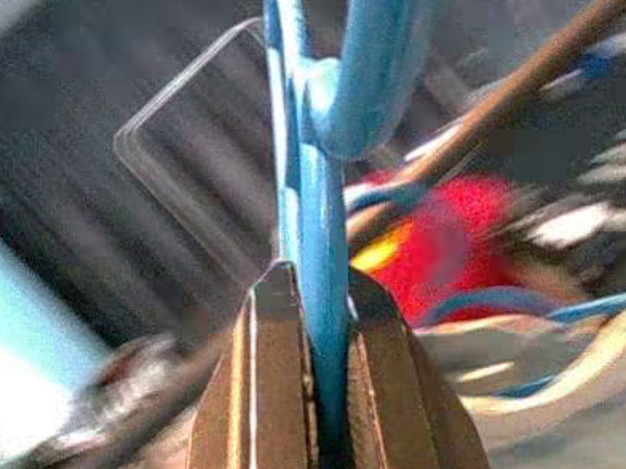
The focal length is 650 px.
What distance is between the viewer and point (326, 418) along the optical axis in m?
0.078

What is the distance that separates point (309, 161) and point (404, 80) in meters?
0.022

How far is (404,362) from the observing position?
77 mm

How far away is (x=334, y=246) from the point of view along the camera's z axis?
0.082 meters

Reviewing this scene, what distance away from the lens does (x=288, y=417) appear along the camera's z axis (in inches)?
2.78

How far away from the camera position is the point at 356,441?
74 mm

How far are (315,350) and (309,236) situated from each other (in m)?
0.014

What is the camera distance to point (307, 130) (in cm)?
7.8

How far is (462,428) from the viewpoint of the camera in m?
0.075

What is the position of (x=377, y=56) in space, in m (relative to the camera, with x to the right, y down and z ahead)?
(0.006, -0.017, 0.062)

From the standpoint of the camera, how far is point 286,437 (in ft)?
0.225

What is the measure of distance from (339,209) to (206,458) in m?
0.034

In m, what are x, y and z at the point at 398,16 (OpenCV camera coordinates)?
(0.008, -0.020, 0.060)

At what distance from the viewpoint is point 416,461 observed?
0.220ft

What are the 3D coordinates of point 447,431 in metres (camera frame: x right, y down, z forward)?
(0.014, 0.021, 0.073)
